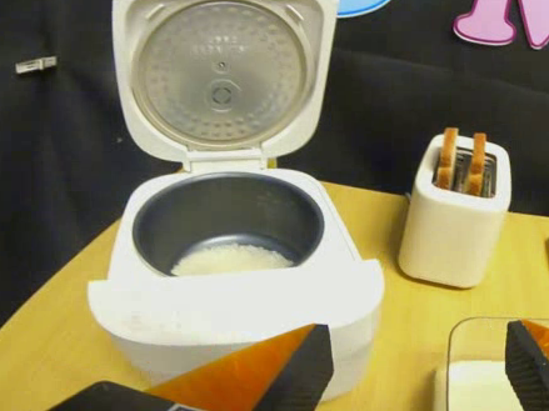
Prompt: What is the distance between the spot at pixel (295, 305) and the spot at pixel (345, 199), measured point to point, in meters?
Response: 0.481

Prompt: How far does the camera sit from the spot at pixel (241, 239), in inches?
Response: 21.0

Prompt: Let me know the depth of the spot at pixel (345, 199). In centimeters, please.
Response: 72.7

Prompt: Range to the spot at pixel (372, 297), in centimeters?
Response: 27.6

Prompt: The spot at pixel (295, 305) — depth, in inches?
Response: 10.6

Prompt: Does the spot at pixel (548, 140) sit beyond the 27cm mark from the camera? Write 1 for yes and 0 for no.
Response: 1

